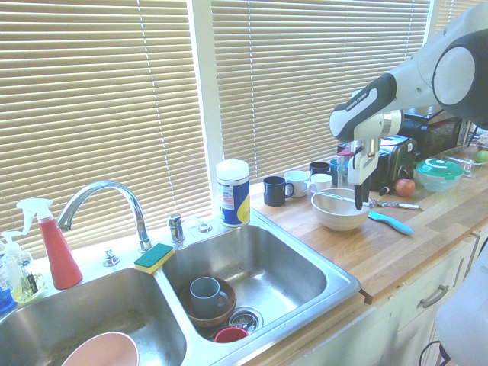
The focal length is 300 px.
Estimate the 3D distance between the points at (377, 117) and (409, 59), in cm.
18.9
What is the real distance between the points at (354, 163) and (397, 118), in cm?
15.2
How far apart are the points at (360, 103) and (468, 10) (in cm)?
24.2
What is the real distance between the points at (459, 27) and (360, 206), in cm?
54.8
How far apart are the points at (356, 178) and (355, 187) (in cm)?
6.1
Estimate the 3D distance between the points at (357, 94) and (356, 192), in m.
0.32
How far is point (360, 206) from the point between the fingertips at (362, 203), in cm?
4.7
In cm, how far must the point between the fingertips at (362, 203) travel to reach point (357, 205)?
4.7
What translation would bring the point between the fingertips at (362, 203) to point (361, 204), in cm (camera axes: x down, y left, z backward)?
-0.1, 2.2, 4.5
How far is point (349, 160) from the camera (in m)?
0.83
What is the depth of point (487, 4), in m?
0.42
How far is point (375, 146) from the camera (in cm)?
84.1
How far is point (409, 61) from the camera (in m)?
0.55
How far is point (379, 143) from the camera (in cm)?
84.8
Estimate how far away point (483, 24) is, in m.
0.41
